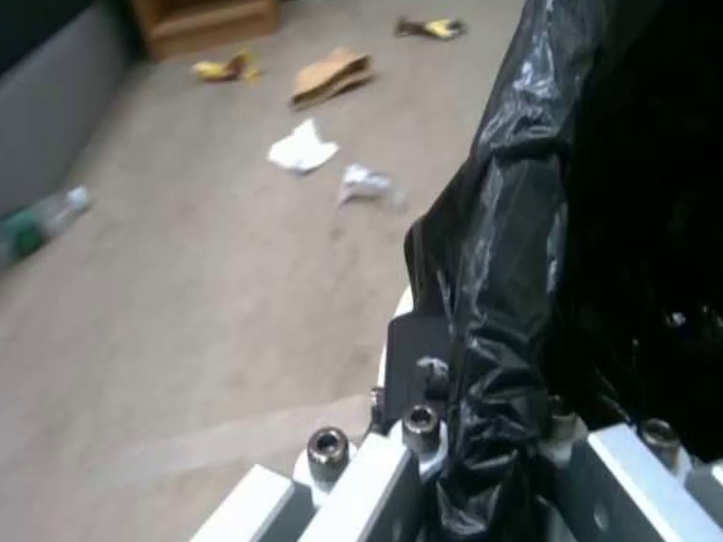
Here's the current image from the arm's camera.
| the green-labelled bottle seen at (30, 226) depth (from camera) | 888 mm |
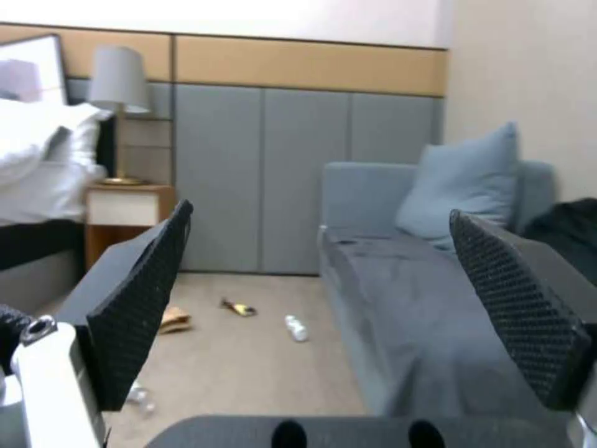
| the sofa seen at (398, 273) depth (from camera) | 827 mm |
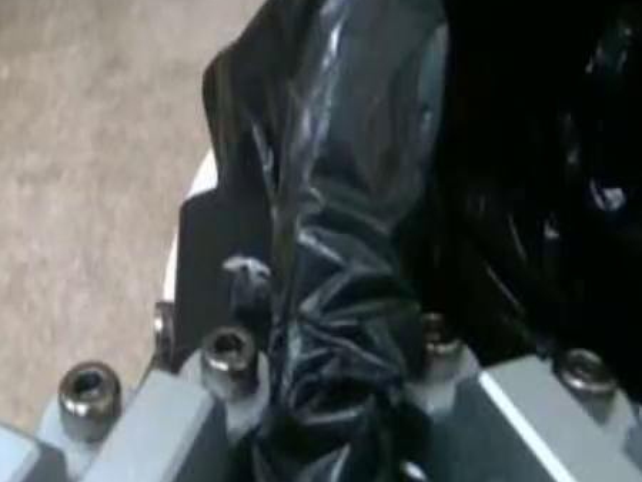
| the point at (70, 66) depth (from camera) | 729 mm |
